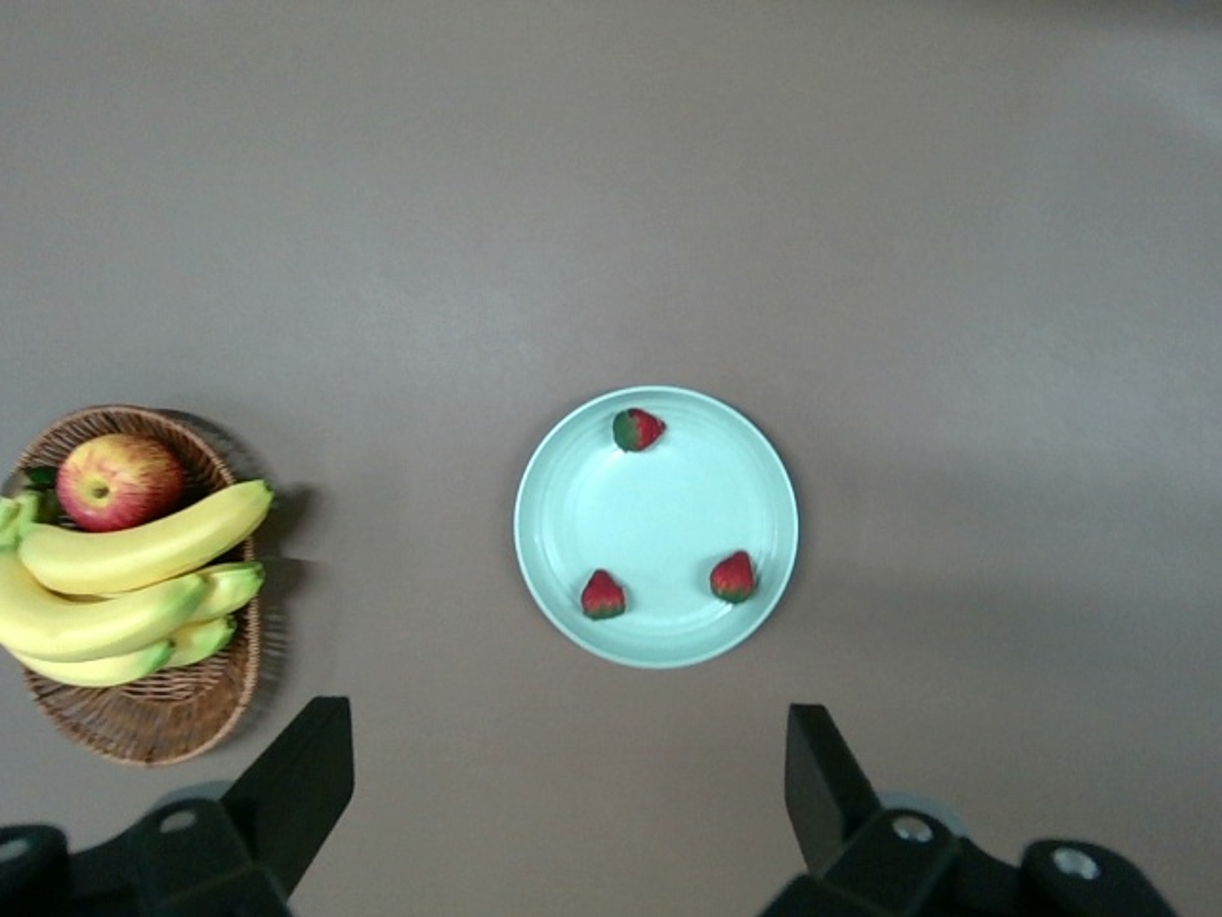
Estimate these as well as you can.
Operator: Relative to the plate at 655,514, how far left/right, up/down and forward/back is the strawberry at 634,428, using the camera's directions? [centimetres] Use signs: + is right and down and forward.
Robot: [-1.6, -6.1, -2.8]
Operator: From this view, does the plate at 655,514 appear narrower than 10 cm?
Robot: no
